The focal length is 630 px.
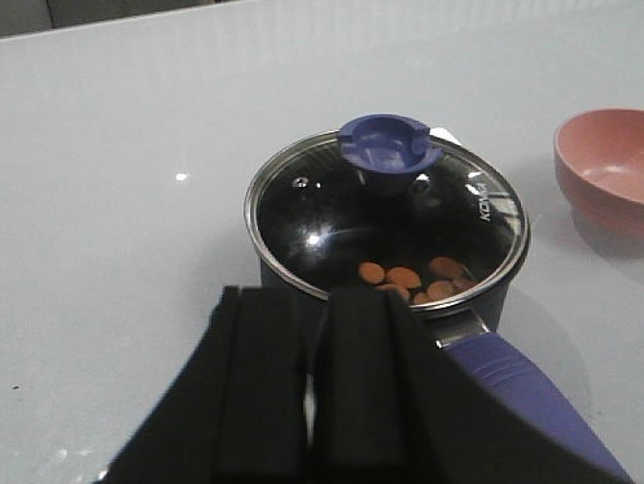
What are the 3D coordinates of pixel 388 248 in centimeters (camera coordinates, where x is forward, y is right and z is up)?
(37.3, 3.9, -0.4)

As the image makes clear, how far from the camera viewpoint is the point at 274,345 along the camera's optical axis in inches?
3.84

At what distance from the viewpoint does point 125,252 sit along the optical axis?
0.497m

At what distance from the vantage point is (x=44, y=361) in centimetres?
42.3

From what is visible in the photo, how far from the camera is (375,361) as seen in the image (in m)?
0.098

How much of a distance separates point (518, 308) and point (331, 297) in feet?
1.210

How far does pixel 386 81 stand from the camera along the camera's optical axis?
69.9 centimetres

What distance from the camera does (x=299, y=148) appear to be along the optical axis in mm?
444

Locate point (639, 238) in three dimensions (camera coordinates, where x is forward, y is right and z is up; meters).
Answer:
(0.507, 0.248, 0.004)

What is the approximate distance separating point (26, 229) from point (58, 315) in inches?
4.27

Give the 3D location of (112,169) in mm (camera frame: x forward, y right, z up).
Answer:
(578, -193, 67)

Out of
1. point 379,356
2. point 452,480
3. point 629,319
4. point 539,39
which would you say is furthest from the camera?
point 539,39

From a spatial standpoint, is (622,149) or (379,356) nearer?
(379,356)

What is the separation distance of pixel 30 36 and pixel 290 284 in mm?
629

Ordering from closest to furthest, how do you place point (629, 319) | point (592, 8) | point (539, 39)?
point (629, 319)
point (539, 39)
point (592, 8)

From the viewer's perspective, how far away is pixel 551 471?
0.072m

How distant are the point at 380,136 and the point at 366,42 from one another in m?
0.436

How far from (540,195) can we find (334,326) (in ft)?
1.571

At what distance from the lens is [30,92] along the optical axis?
0.684m

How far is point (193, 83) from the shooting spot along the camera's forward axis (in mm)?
697

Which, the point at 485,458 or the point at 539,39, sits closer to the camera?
the point at 485,458

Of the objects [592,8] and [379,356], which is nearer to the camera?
[379,356]

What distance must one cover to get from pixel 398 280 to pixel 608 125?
0.296m
